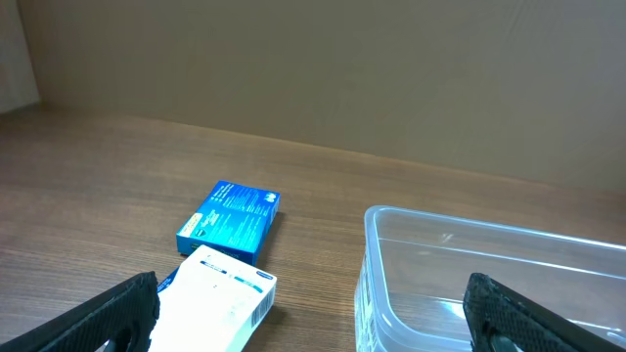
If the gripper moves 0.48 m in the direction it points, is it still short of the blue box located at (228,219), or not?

no

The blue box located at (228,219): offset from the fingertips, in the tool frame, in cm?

9.5 cm to the left, 12.5 cm down and 22.4 cm forward

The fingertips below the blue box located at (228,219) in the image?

yes

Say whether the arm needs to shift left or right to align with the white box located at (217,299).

left

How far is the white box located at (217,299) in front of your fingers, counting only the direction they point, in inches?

4.1 in

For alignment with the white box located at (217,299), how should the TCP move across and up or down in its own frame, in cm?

7.3 cm to the left and 11.8 cm down

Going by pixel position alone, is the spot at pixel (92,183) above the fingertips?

yes

